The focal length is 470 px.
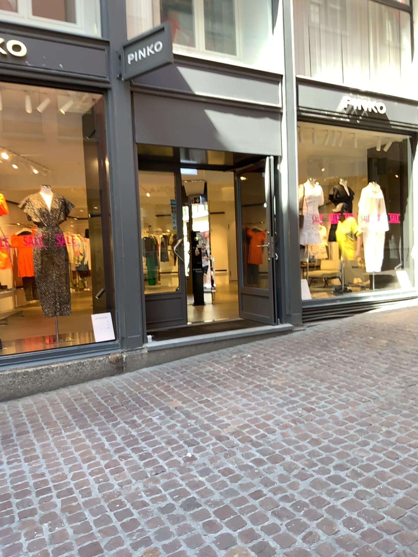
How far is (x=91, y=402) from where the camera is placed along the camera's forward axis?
13.5 ft

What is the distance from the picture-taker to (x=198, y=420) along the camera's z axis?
3.53 m

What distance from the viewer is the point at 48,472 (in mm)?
2941

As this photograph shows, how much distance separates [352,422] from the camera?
10.5 feet

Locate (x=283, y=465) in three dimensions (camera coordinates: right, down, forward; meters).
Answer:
(0.43, 1.10, 2.72)

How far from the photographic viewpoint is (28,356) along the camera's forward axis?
4.86 metres

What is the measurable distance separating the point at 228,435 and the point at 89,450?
3.14 ft

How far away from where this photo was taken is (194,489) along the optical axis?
8.40 ft

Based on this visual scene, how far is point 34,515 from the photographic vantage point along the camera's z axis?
2.49 meters

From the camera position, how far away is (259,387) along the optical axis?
13.5ft

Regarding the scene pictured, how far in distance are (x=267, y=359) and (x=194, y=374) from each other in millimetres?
825

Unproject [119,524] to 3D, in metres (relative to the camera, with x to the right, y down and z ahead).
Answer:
(-0.45, 1.23, 2.32)

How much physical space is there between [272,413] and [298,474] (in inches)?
35.5

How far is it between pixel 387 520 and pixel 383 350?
2.80 m

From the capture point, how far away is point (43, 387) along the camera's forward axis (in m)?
4.56

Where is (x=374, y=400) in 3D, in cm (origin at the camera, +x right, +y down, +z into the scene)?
(125, 94, 354)
